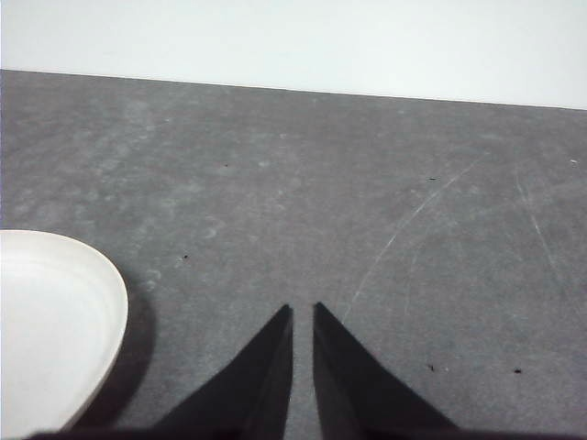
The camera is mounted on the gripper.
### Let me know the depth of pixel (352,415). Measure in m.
Roughly 0.070 m.

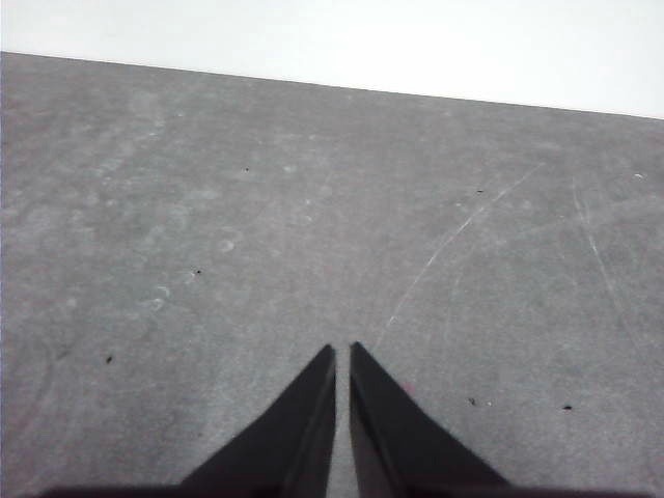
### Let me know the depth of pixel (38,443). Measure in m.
Roughly 0.211 m.

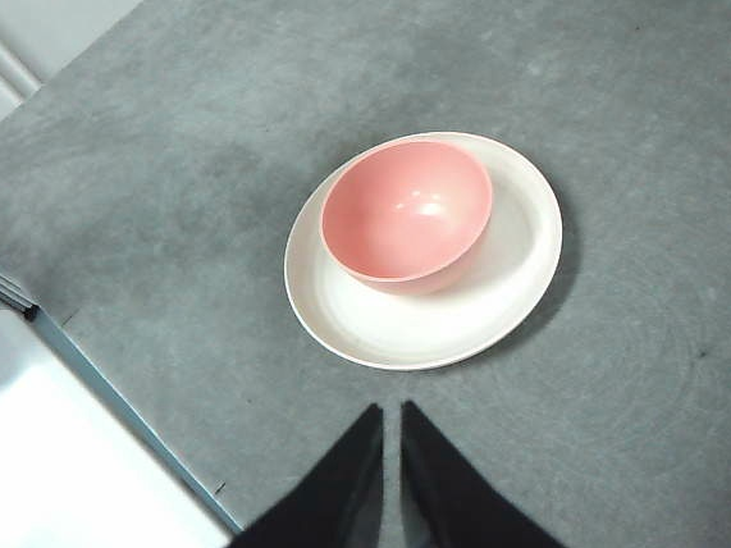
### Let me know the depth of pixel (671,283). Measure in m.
Roughly 0.363 m.

